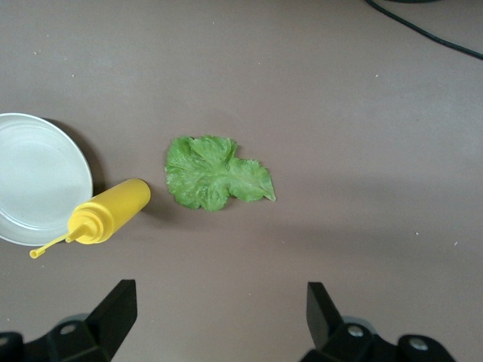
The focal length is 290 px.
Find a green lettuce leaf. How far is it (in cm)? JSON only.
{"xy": [205, 173], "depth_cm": 42.6}
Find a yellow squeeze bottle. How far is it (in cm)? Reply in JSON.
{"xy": [98, 218], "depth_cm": 30.3}
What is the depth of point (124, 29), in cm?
40.1
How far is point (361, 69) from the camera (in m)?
0.407
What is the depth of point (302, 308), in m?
0.484
